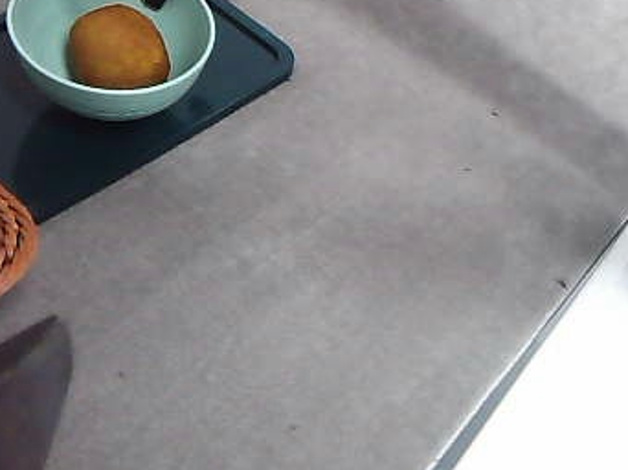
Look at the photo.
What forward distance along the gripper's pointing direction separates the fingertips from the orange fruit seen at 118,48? 40.5cm
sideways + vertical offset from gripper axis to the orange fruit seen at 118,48 16.7cm to the left and 6.2cm down
